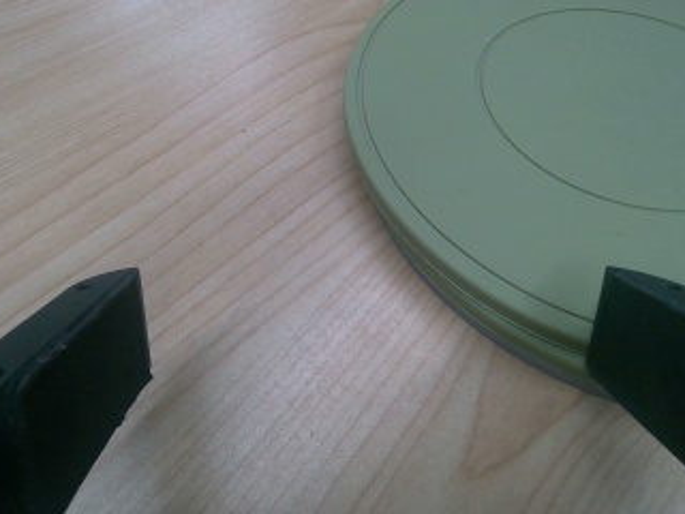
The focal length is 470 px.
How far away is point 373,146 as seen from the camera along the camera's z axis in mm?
116

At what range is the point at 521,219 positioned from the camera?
103mm

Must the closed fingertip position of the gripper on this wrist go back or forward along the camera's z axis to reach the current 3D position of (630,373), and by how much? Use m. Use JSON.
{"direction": "back", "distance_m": 0.034}

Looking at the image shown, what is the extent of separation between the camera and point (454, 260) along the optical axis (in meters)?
0.098

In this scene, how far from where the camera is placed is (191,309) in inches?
4.49

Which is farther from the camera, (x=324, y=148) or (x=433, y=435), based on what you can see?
(x=324, y=148)

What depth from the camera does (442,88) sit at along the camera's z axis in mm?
129

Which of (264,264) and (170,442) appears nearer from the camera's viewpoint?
(170,442)

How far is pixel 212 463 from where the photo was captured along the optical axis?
0.316 ft

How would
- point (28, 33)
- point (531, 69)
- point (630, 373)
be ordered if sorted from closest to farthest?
point (630, 373) → point (531, 69) → point (28, 33)

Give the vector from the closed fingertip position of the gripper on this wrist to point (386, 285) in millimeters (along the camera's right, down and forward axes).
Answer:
(8, 0, 6)

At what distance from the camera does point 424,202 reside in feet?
0.343

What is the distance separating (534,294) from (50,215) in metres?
0.127

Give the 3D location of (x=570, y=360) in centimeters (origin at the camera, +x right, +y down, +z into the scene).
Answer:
(4.6, 2.1, 9.7)

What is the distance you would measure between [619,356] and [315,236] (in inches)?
2.92

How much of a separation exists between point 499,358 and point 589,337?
2.5 centimetres

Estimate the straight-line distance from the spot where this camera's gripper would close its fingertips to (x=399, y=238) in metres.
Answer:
0.017

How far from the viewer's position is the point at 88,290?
7.4cm

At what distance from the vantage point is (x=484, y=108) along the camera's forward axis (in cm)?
12.4

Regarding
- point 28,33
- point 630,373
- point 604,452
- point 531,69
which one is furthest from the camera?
point 28,33

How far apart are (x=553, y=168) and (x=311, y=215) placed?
2.42 inches

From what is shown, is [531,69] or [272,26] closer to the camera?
[531,69]

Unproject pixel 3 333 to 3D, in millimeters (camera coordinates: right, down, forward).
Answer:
(-83, 19, 109)

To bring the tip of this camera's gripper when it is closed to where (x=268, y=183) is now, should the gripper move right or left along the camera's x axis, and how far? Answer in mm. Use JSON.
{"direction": "left", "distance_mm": 25}

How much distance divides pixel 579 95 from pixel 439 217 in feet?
0.197

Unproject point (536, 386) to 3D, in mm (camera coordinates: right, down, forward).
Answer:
(44, 30, 108)

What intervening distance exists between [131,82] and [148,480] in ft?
0.418
